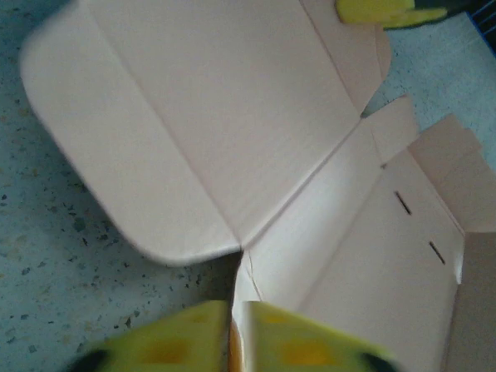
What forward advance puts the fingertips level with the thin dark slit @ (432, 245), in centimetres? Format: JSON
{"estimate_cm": 12.3}
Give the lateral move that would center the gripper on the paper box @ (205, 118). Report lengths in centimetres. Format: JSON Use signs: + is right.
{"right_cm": -1.3}
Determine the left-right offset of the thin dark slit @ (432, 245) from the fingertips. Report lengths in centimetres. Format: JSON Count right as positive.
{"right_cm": 14.0}
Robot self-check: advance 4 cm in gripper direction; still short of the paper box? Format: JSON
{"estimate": true}
